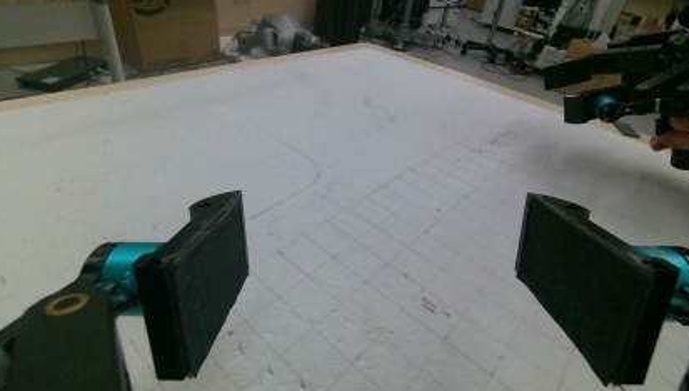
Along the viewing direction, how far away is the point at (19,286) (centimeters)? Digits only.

16.5

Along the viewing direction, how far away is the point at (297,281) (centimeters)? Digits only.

18.7

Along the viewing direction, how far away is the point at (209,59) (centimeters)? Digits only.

233.9

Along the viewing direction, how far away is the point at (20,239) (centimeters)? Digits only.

18.7

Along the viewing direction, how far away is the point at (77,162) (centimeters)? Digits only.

24.6

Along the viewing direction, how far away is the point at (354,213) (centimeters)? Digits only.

23.8

